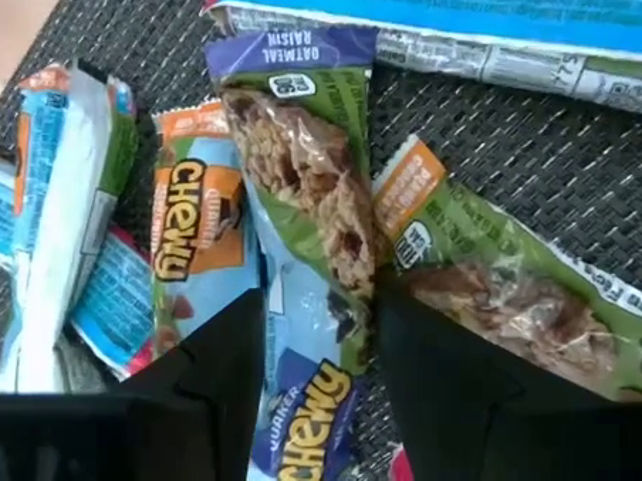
Aligning with the tan oatmeal-raisin bar at [307, 183]. Lateral correction? Vertical correction?

0.2 inches left and 1.2 inches up

Along the approach direction, how far must the gripper still advance to reach the tan oatmeal-raisin bar at [307, 183]?

0.3 inches

